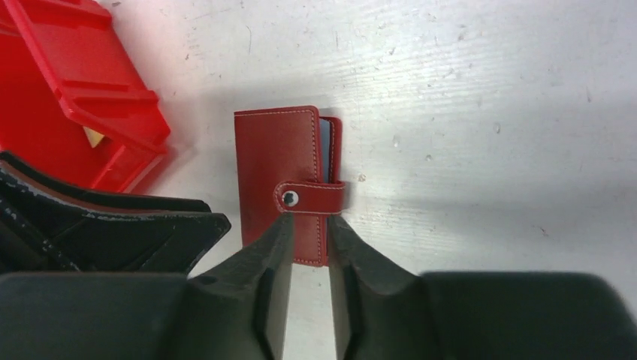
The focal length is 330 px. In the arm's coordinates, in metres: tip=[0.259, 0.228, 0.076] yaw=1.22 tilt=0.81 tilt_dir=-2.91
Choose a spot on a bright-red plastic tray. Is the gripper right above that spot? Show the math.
Bright-red plastic tray: at (71, 85)
Spot straight below the gripper: (366, 186)
Gap right in the image: about -0.192 m
Gap up in the image: about 0.064 m
Image right, in the arm's axes = (cos(yaw), sin(yaw)) = (cos(1.22), sin(1.22)) = (0.344, 0.939)
Image up, in the arm's axes = (-sin(yaw), cos(yaw)) = (-0.939, 0.344)
Move = gap right * image right + gap up * image up = -0.192 * (0.344, 0.939) + 0.064 * (-0.939, 0.344) = (-0.126, -0.158) m
Target = tip + move = (0.259, 0.228) + (-0.126, -0.158) = (0.133, 0.070) m
Distance to move = sqrt((-0.126)^2 + (-0.158)^2) = 0.202 m
Lined up (within 0.02 m)? 0.202 >= 0.02, so no
